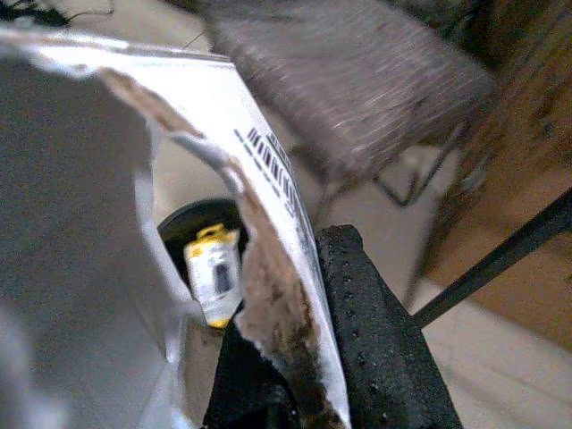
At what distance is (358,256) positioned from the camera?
0.077 metres

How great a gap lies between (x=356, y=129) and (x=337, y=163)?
59 millimetres

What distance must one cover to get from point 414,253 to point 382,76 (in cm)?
47.7

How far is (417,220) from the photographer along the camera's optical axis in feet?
3.187

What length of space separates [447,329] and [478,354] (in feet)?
0.271

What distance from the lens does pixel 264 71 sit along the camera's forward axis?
63.3 cm

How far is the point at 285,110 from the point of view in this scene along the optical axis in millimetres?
610

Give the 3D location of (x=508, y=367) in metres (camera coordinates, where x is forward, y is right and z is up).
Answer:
(0.810, 0.498, -0.352)

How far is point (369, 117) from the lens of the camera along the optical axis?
56.4 centimetres

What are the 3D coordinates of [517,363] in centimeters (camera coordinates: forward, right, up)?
(81.7, 52.4, -34.5)

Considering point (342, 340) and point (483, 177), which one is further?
point (483, 177)

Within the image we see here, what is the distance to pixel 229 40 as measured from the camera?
0.678 metres

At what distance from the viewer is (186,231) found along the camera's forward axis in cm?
64.9

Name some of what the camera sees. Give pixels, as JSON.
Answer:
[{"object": "torn white carton", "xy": [117, 206]}]

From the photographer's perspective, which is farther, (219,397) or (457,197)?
(457,197)

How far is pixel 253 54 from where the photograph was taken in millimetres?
648

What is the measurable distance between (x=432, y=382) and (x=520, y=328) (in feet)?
3.261

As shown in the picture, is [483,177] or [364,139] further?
[483,177]
